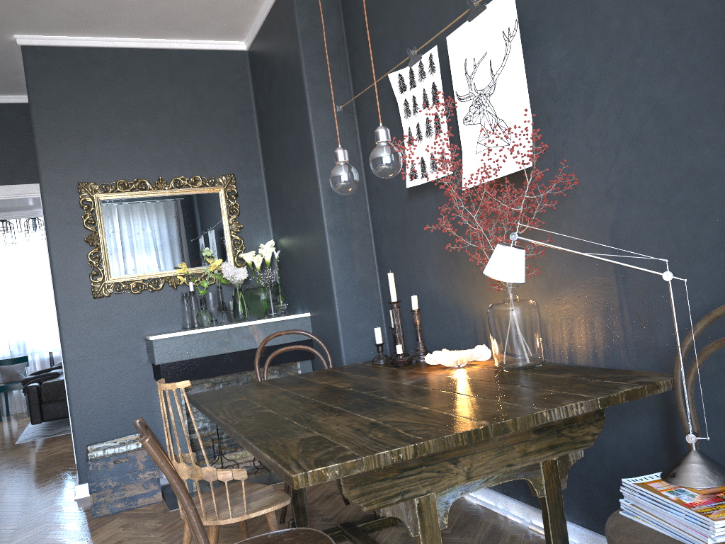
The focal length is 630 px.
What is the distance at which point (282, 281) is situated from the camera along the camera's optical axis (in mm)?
4584

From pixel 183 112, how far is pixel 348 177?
2.64m

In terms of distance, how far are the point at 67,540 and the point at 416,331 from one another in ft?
7.02

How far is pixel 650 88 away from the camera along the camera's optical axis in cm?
185

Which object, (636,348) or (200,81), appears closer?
(636,348)

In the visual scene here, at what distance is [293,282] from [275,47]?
1.55 metres

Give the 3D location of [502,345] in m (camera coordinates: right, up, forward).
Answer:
(0.47, -0.21, 2.13)

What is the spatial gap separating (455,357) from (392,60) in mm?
1703

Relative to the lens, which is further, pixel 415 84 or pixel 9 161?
pixel 9 161

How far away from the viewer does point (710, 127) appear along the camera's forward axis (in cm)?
169

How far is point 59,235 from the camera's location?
4.09 meters

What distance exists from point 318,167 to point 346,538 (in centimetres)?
201

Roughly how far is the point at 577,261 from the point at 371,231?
1708mm

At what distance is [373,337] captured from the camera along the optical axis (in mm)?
3714

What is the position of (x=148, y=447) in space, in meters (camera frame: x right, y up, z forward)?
(-0.49, -0.38, 1.43)

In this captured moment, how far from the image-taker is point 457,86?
8.50 feet

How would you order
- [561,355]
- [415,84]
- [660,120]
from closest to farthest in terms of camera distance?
[660,120], [561,355], [415,84]

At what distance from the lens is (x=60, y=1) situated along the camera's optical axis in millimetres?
3704

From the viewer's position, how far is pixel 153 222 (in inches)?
170

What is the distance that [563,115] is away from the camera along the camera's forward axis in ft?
7.18

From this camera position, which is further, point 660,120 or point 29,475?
point 29,475

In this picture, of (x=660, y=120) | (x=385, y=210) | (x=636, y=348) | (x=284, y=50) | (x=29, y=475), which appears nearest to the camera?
(x=660, y=120)

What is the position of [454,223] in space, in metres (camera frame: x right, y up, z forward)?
(0.43, 0.27, 2.91)
